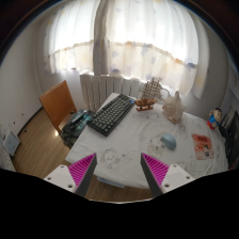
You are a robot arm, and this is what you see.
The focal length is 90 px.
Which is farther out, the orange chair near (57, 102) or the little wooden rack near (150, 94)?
the orange chair
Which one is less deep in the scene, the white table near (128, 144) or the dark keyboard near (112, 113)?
the white table
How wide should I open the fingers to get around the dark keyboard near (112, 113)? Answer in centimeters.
~12.6cm
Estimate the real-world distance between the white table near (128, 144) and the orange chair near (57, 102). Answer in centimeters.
~70.3cm
